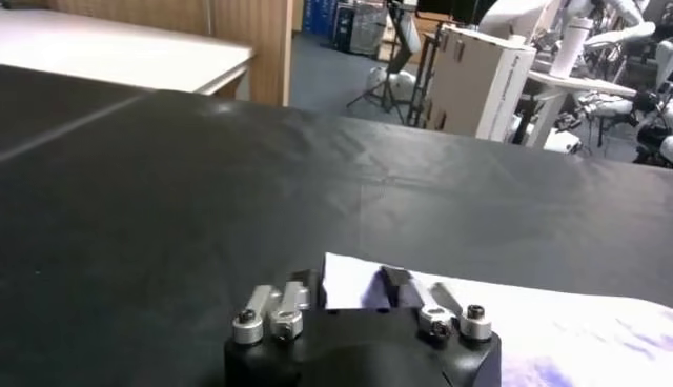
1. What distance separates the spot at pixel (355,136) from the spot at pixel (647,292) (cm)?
34.6 centimeters
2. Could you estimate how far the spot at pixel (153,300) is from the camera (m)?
0.210 meters
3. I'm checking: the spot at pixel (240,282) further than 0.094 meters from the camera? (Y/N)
Y
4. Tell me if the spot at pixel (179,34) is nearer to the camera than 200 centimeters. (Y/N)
Y
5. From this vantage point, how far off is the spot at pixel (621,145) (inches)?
133.2 inches
